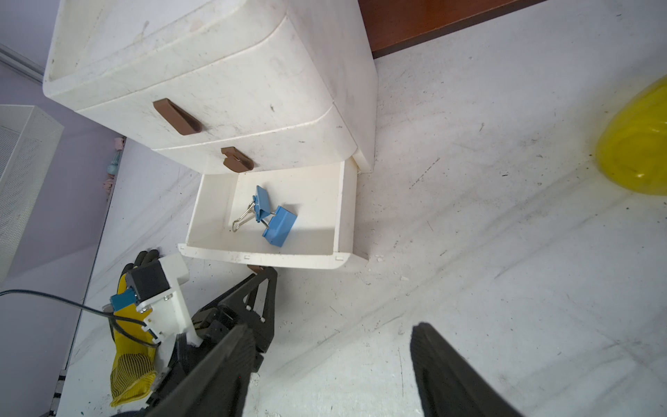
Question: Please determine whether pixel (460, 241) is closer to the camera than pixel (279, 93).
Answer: no

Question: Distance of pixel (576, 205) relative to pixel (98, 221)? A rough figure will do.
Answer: roughly 100 centimeters

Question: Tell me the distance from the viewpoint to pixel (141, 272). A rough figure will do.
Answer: roughly 22 centimeters

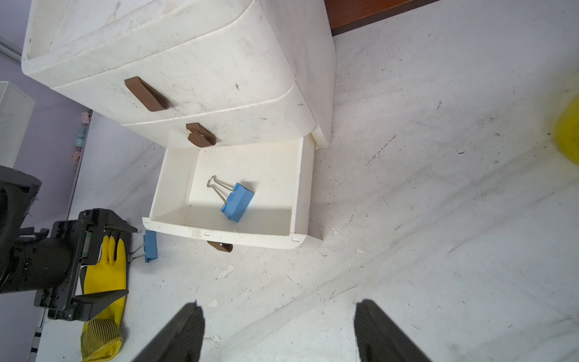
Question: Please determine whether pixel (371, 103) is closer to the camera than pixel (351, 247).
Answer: no

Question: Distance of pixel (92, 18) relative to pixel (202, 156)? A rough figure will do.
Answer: roughly 25 centimeters

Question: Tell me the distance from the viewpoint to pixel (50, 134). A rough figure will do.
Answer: roughly 62 centimeters

